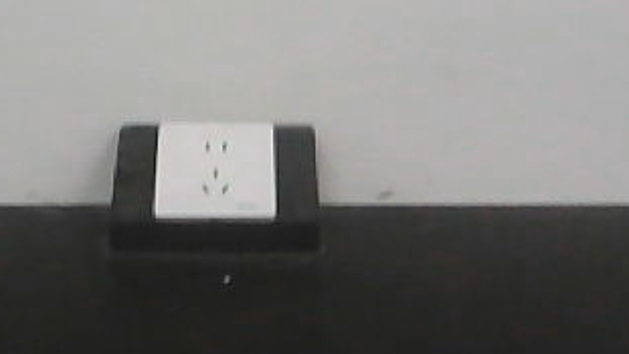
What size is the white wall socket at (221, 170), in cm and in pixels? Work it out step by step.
Physical size ≈ 8.5 cm
Endpoints: (156, 170), (274, 170)
Size in the image = 274 - 156 = 118 px
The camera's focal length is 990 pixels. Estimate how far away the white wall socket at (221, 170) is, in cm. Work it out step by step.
Distance from the camera = focal length · physical size / size in the image = 990 · 8.5 / 118 = 71.3 cm
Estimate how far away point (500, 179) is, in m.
0.78
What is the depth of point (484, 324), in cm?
61.0
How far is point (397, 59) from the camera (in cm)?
74.5
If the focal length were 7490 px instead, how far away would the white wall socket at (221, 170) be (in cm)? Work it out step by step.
Distance from the camera = focal length · physical size / size in the image = 7490 · 8.5 / 118 = 539.5 cm
